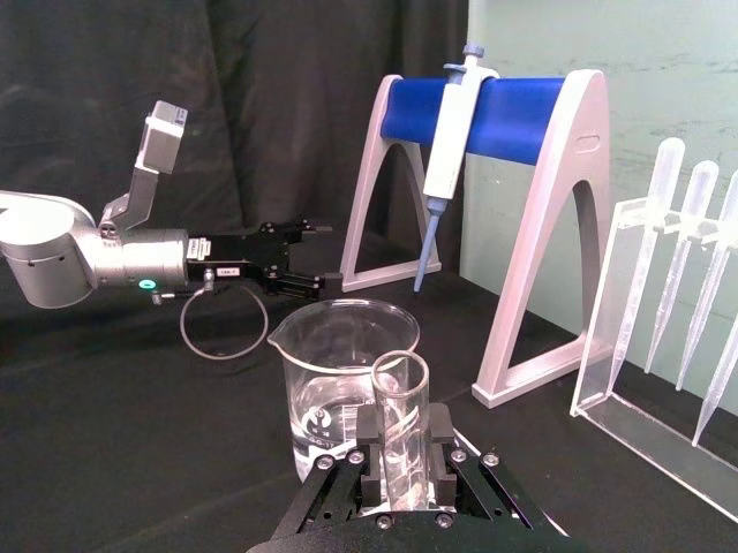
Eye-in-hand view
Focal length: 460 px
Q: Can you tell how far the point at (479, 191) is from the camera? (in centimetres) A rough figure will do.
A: ~100 centimetres
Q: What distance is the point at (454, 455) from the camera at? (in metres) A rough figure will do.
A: ~0.14 metres
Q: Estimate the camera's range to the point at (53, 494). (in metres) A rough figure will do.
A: ~0.32 metres
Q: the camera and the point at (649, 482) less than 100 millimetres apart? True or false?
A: false
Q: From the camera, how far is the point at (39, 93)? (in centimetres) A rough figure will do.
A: ~67 centimetres
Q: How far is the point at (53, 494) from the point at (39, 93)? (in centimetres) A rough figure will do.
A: ~61 centimetres
